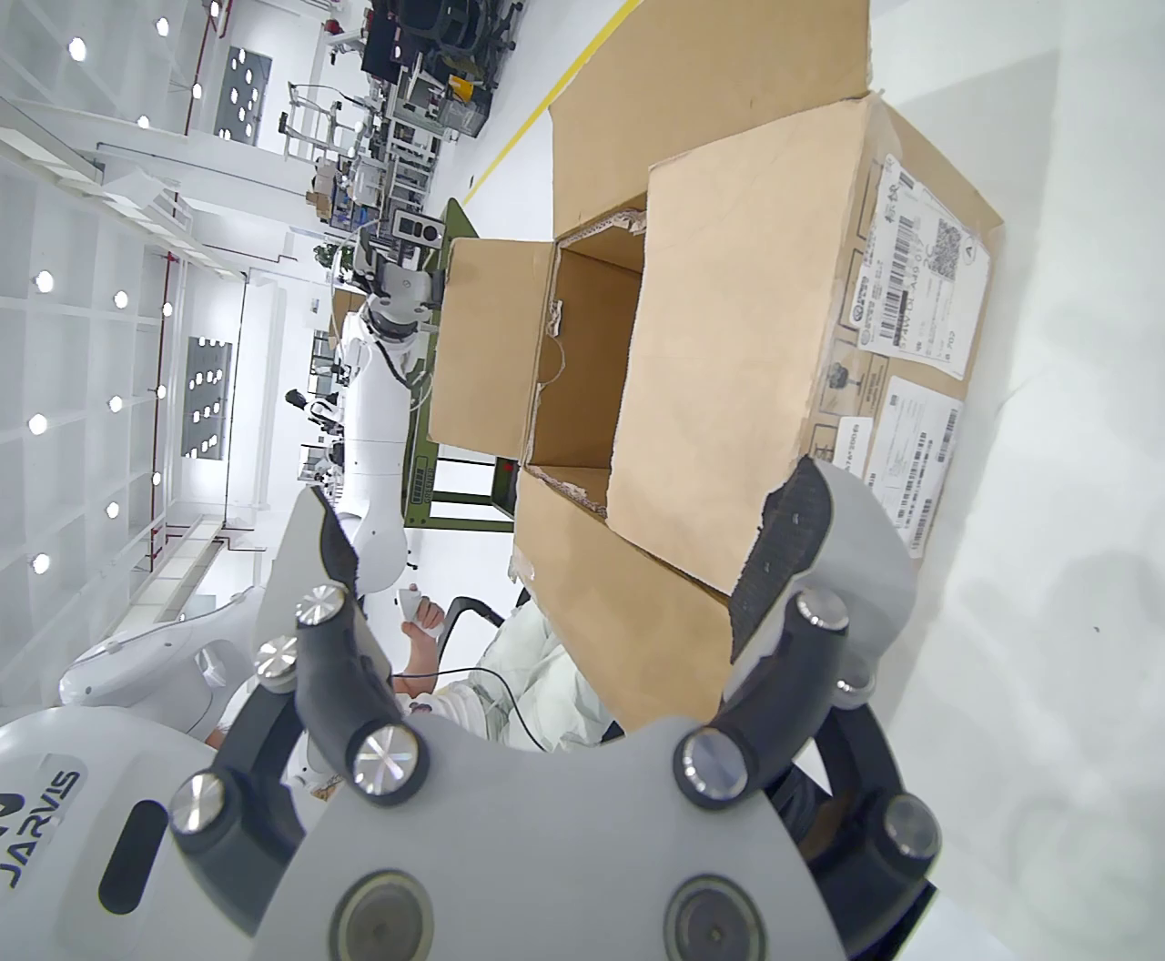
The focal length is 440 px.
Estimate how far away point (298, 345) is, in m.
6.05
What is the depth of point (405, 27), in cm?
305.4
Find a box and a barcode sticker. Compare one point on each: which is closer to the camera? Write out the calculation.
Box: at (644, 315), depth: about 28.6 cm
Barcode sticker: at (924, 271), depth: about 20.6 cm
Depths: 20.6 < 28.6
Closer to the camera: barcode sticker
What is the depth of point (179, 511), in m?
6.12
